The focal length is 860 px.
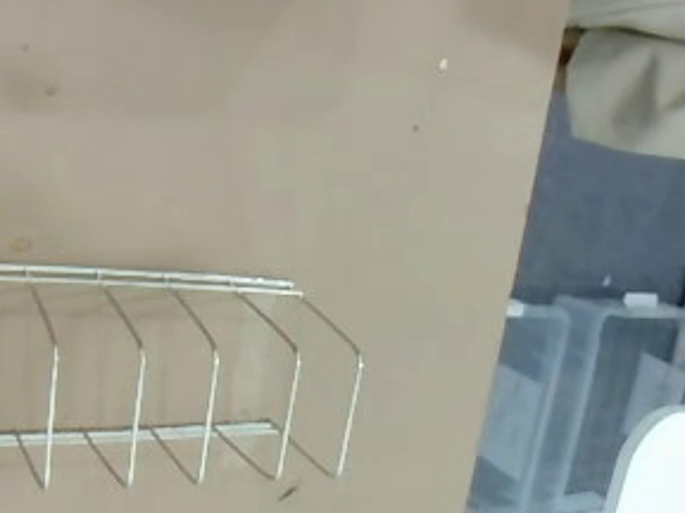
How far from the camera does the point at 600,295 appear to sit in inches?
71.11

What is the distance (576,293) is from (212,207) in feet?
4.66

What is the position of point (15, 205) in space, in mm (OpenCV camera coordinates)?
(-163, -29, 416)

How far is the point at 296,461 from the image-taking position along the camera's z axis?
524mm

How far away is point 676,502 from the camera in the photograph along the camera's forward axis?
73.0cm

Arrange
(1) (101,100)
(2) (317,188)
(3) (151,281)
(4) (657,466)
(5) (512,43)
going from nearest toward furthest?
(1) (101,100), (3) (151,281), (2) (317,188), (5) (512,43), (4) (657,466)

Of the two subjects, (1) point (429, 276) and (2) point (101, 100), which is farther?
(1) point (429, 276)

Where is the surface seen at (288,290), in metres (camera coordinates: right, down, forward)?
(-0.031, 0.019, 0.495)

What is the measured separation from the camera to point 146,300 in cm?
46.0

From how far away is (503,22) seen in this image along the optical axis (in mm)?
519

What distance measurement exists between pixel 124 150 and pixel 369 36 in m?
0.15

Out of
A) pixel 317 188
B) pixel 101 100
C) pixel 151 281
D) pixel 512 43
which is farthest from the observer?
pixel 512 43

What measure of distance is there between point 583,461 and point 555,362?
30.0 cm

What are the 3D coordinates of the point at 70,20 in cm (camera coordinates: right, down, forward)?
(-13.4, -12.0, 40.8)

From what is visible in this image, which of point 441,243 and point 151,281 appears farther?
point 441,243

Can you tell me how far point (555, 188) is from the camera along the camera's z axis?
5.509 ft

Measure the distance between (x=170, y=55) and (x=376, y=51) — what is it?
0.392ft

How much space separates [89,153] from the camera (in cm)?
42.8

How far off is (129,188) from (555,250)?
1378 mm

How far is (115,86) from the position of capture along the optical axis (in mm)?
427

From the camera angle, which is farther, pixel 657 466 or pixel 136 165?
pixel 657 466

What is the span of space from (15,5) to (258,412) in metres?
0.27

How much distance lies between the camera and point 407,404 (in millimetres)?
555
